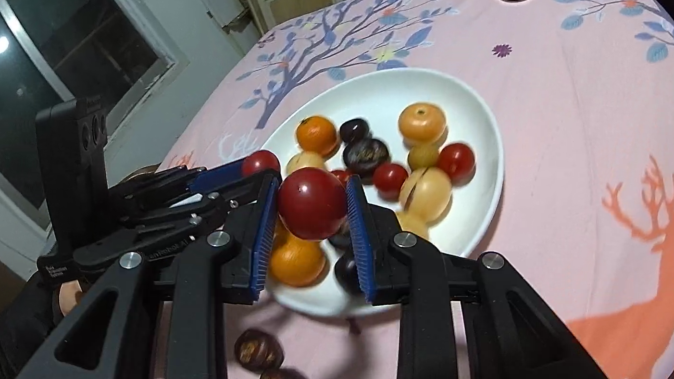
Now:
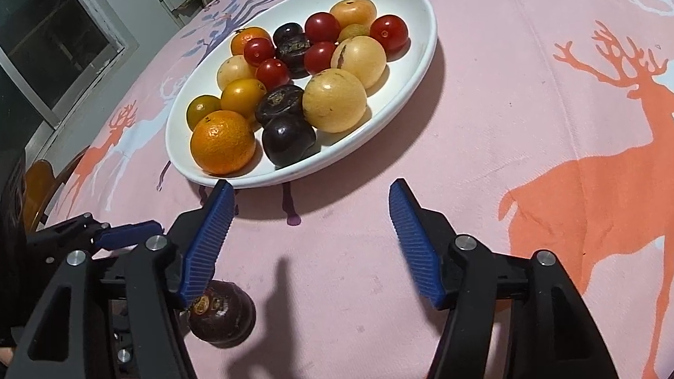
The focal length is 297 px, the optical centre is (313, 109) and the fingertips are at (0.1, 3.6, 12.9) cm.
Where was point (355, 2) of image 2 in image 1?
[426, 112]
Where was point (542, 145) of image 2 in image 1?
[566, 299]
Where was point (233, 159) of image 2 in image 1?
[306, 276]
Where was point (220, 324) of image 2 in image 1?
out of view
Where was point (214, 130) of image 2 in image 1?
[290, 255]
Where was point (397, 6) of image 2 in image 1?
[465, 113]
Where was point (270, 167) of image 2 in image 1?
[339, 295]
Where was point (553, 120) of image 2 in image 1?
[580, 275]
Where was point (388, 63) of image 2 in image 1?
[453, 192]
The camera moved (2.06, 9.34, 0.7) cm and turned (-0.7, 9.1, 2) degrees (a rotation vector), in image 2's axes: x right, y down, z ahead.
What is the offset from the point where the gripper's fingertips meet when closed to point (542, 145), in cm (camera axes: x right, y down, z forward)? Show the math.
Match in image 1: (566, 299)
Lens distortion: too large to triangulate
Depth ≈ 12.3 cm
Right of the camera ≈ 12.3 cm
Down from the camera ≈ 1.9 cm
From the fingertips = (right, down, depth) - fingertips = (12.3, 1.9, 12.3) - (0.1, 3.6, 12.9) = (12.2, -1.7, -0.6) cm
Between the fingers? no
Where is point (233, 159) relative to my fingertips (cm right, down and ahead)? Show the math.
Match in image 1: (306, 276)
Lens distortion: too large to triangulate
Depth ≈ 19.1 cm
Right of the camera ≈ -5.3 cm
Down from the camera ≈ 3.3 cm
From the fingertips = (right, down, depth) - fingertips = (-5.3, 3.3, 19.1) - (0.1, 3.6, 12.9) = (-5.4, -0.3, 6.2) cm
Between the fingers? no
